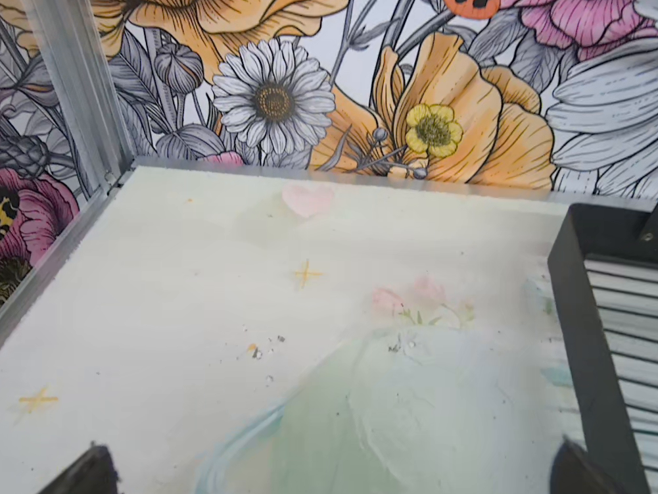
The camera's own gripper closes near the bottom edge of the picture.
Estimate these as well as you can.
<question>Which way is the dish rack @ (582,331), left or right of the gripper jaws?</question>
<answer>Right.</answer>
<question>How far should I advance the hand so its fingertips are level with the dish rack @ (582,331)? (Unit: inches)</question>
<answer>5.9 in.</answer>
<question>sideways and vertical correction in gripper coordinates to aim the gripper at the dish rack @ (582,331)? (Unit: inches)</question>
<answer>6.0 in to the right / 3.5 in down.</answer>
